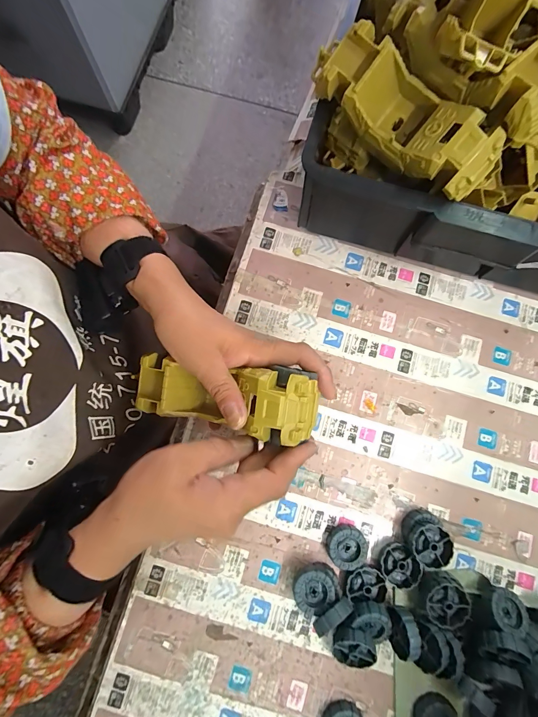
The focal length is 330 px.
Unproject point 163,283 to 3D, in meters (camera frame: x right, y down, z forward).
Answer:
(-0.088, -0.062, 0.270)

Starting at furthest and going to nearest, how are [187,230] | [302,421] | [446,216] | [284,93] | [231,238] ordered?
[284,93]
[231,238]
[187,230]
[446,216]
[302,421]

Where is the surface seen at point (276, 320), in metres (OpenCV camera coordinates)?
(0.008, -0.043, 0.369)

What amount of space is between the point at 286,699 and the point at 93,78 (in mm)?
1493

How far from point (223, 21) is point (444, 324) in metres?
1.825

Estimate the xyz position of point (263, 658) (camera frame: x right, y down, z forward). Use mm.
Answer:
(-5, 287, 312)

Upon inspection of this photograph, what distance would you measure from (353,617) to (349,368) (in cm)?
23.6

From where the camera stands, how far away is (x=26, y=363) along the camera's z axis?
0.237 m

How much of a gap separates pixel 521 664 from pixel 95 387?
0.446 meters

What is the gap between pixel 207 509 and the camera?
0.212 meters

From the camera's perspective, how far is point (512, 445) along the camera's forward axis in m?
0.355

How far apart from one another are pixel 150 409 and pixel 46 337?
10.0cm

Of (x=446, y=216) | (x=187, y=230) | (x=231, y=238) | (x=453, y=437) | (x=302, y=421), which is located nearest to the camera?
(x=302, y=421)

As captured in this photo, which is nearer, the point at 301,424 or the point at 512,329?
the point at 301,424

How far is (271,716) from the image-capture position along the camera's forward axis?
0.992 feet

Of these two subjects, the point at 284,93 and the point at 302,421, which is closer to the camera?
the point at 302,421

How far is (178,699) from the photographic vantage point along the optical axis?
0.301 metres

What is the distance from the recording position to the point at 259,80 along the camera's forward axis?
53.41 inches

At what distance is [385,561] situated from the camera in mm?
325

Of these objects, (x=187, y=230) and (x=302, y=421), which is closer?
(x=302, y=421)

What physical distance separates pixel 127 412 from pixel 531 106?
41.4 cm

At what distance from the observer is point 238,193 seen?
3.975ft

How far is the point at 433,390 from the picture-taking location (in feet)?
1.189
